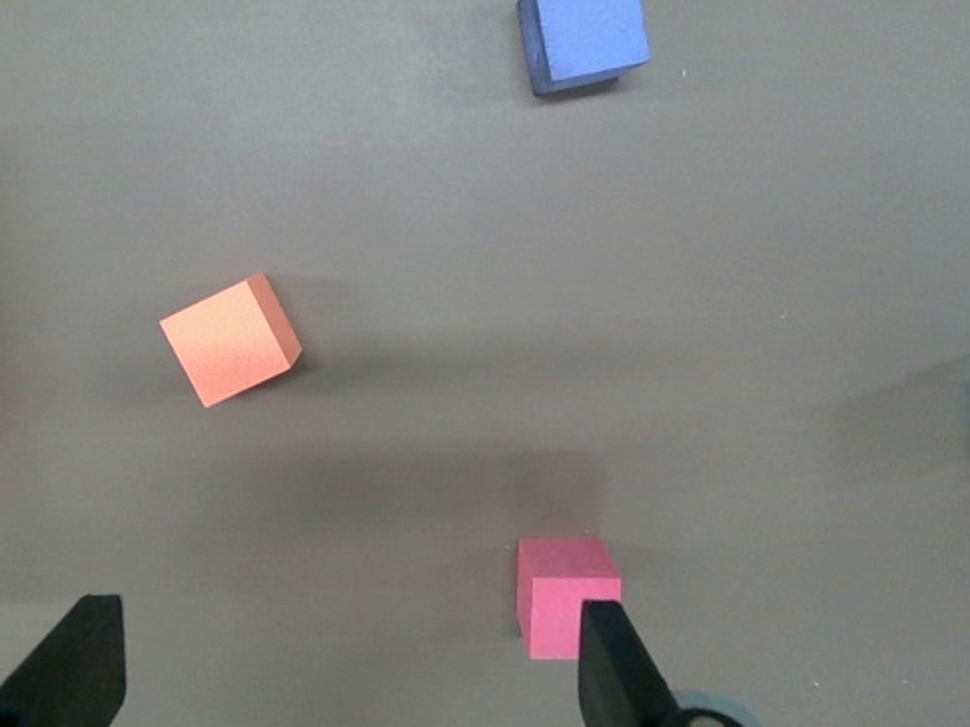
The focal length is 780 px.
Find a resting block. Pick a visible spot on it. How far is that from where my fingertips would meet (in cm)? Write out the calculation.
Where the fingertips would meet: pixel (354, 617), depth ~ 16.4 cm
Resting block: pixel (563, 574), depth ~ 50.4 cm
Forward = object depth - fingertip depth = 50.4 - 16.4 = 34.0 cm
Right of the fingertips ~ 11.5 cm
Down from the fingertips ~ 10.1 cm
Total distance = sqrt(forward**2 + right**2 + down**2) = sqrt(34.0**2 + 11.5**2 + 10.1**2) = 37.3 cm
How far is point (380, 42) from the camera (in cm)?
49.4
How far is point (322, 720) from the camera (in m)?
0.578
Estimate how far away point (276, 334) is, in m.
0.471
